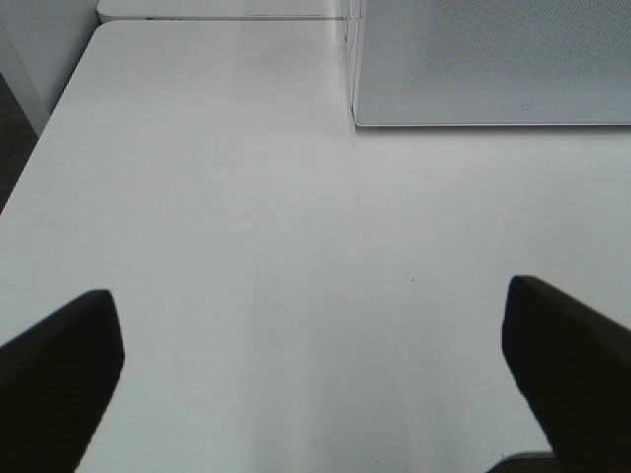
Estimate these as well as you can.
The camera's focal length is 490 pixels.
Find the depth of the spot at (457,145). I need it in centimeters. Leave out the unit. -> 53.0
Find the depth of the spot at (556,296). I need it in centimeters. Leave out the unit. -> 10.6
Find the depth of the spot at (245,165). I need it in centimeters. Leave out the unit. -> 51.4
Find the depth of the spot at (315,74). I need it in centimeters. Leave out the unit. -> 61.7
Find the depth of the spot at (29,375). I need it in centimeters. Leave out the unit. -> 8.5
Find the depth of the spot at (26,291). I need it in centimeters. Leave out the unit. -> 41.7
